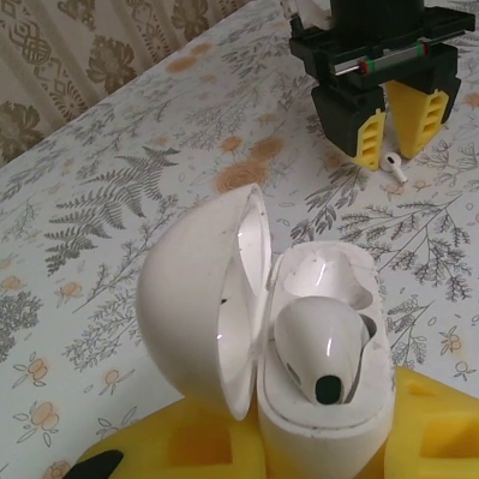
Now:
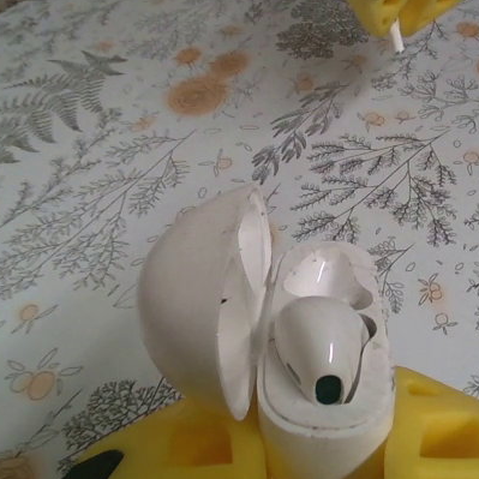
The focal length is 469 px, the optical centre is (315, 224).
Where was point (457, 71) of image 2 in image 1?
[468, 139]
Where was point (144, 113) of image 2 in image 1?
[197, 198]
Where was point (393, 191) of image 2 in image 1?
[414, 254]
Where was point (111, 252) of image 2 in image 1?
hidden
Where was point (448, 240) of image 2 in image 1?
[464, 295]
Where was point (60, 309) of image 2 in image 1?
[137, 372]
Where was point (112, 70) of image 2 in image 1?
[168, 161]
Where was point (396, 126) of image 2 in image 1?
[414, 194]
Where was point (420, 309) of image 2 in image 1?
[442, 358]
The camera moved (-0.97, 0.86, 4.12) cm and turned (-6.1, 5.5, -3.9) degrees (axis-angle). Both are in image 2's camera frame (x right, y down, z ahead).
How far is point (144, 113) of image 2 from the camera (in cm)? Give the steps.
In image 1: (197, 198)
Lens distortion: small
Corrected for the turn = (197, 198) rotated by (6.1, -5.5, 3.9) degrees = (150, 136)
Parallax in y = 136 - 113 = 23 px
Pixels from centre = 136 - 224 = -88 px
Depth = (focal length * move down - pixels from centre * move ahead) / parallax = (469 * 0.86 - (-88) * 4.12) / 23 = (403.34 - (-362.56)) / 23 = 765.9 / 23 = 33.3 cm
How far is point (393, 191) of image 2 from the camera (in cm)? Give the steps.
In image 1: (414, 254)
Lens distortion: small
Corrected for the turn = (414, 254) rotated by (6.1, -5.5, 3.9) degrees = (367, 209)
Parallax in x = 367 - 393 = -26 px
Pixels from centre = 367 - 315 = 52 px
Depth = (focal length * move right - pixels from centre * move ahead) / parallax = (469 * (-0.97) - 52 * 4.12) / (-26) = (-454.93 - 214.24) / (-26) = -669.17 / (-26) = 25.7 cm
